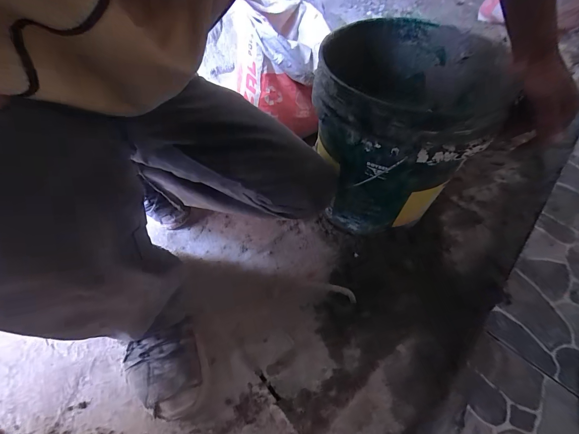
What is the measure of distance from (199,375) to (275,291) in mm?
182

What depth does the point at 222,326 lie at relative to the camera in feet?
1.609

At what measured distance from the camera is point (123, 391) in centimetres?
43.6

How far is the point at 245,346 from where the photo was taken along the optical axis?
1.563ft

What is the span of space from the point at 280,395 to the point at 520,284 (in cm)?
48.1

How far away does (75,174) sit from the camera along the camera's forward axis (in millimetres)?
170

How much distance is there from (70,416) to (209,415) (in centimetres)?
20.2

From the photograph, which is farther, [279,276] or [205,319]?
[279,276]

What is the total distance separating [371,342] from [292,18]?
2.713ft

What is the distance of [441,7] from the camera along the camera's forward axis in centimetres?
138.4

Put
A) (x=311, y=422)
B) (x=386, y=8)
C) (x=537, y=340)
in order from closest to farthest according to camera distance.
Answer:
(x=311, y=422) → (x=537, y=340) → (x=386, y=8)

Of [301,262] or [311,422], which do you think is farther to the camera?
[301,262]

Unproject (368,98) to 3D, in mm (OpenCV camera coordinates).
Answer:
(101, -151, 361)

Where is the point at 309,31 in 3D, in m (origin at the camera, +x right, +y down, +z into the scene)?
(0.055, -0.514, 0.784)

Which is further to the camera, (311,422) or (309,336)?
(309,336)

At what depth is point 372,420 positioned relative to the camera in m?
0.423

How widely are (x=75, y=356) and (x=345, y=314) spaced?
453 mm

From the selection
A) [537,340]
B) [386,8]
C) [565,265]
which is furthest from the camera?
[386,8]

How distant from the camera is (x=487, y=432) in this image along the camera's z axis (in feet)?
1.280

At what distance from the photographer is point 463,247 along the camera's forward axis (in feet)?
1.842

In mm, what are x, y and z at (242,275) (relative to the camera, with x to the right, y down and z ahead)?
(-93, 116, 553)

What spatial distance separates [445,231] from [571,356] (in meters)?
0.275

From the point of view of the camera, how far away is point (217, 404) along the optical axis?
0.430m
